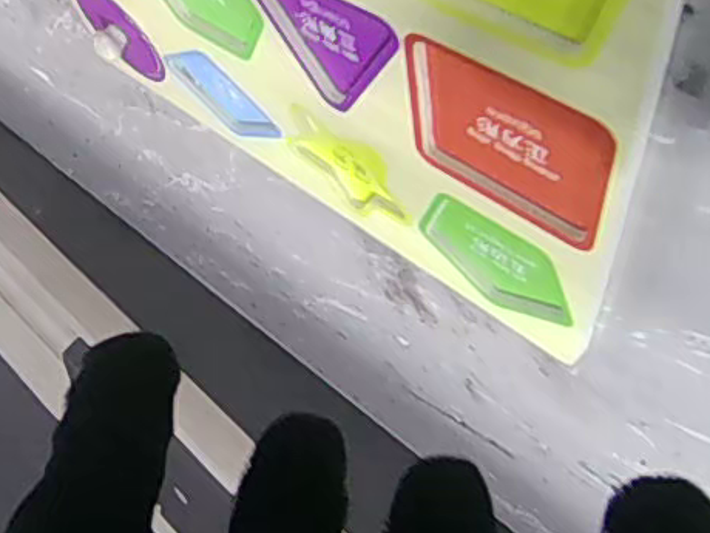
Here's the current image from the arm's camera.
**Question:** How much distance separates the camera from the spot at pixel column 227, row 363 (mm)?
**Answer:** around 638mm

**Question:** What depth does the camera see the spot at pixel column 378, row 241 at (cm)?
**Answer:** around 28.4cm

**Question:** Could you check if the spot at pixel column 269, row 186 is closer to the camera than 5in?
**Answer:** nope

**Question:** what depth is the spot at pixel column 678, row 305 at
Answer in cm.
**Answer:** around 20.7cm

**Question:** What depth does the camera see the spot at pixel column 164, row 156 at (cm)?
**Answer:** around 36.3cm

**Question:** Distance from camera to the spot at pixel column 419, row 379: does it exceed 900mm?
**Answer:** nope

